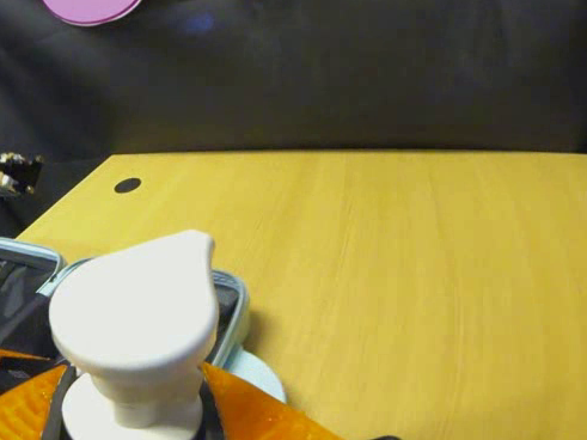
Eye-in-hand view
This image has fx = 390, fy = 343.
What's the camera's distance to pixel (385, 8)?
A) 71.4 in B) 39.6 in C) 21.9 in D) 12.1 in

C

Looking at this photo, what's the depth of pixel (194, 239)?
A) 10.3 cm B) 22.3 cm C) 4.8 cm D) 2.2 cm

A

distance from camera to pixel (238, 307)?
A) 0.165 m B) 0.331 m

B

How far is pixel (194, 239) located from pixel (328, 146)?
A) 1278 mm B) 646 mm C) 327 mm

B

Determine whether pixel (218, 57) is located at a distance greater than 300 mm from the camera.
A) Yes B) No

A

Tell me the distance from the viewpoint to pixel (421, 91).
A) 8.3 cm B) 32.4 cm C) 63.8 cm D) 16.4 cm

C

